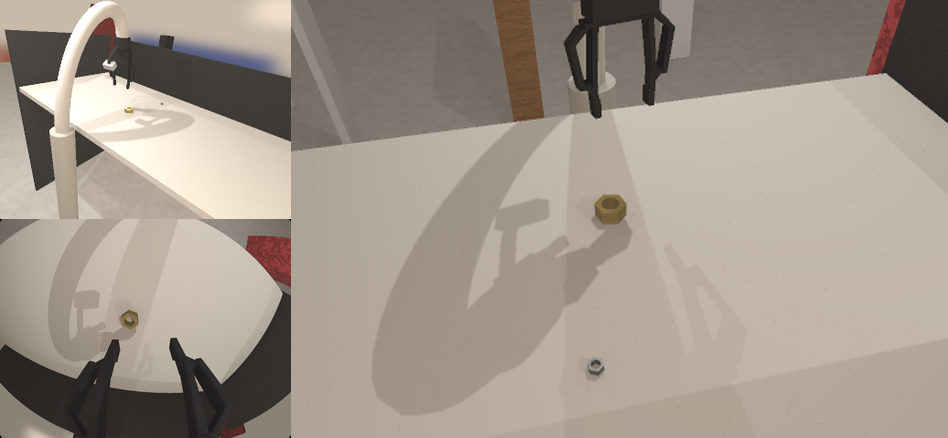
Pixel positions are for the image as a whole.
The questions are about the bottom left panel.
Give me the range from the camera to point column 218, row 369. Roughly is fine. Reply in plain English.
I'd estimate 429 millimeters.
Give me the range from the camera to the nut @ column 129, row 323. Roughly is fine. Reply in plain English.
I'd estimate 278 millimeters.
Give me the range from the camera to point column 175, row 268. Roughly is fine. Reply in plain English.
I'd estimate 212 millimeters.
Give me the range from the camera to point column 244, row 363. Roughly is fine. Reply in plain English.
I'd estimate 405 millimeters.
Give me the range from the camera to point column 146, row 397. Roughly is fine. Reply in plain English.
I'd estimate 580 millimeters.
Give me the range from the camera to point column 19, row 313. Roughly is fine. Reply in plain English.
I'd estimate 253 millimeters.
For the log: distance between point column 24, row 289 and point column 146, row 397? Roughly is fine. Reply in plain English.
785 millimeters
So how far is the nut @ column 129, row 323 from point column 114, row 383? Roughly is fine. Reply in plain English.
Estimated: 345 millimeters.
